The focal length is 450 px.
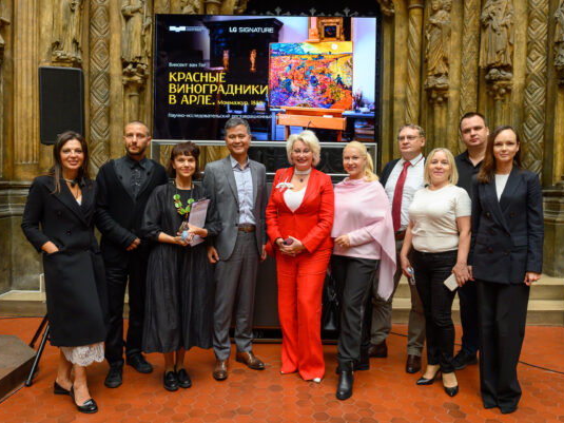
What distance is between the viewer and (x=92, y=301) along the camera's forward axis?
3.08 meters

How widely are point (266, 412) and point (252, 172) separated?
6.12 ft

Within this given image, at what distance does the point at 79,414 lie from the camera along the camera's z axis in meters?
3.05

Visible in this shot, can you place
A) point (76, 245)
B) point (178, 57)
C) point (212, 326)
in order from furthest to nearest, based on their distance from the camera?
point (178, 57) > point (212, 326) > point (76, 245)

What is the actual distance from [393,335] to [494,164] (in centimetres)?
225

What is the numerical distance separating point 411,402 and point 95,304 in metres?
2.35

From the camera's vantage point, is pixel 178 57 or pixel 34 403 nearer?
pixel 34 403

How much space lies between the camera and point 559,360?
417 centimetres

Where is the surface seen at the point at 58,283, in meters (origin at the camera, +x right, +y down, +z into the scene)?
(-1.50, 0.48, 3.02)

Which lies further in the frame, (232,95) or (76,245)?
(232,95)

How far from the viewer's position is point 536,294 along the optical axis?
5.62 m

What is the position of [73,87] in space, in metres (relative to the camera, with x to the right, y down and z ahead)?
(-1.78, -1.06, 3.83)

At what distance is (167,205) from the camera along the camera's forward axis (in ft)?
11.1

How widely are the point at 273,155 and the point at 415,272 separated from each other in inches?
88.0

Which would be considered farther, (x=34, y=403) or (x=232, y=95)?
(x=232, y=95)

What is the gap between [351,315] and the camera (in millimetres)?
3474

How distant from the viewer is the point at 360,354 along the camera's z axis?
3.78 metres

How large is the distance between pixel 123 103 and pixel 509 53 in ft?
17.8

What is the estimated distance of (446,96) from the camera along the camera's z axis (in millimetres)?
6696

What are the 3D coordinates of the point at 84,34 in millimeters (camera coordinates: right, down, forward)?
(-2707, -2432, 6172)

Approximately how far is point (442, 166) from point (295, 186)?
1.10 m

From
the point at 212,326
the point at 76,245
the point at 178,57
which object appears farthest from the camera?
the point at 178,57

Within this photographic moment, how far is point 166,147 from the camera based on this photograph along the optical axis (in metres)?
6.34
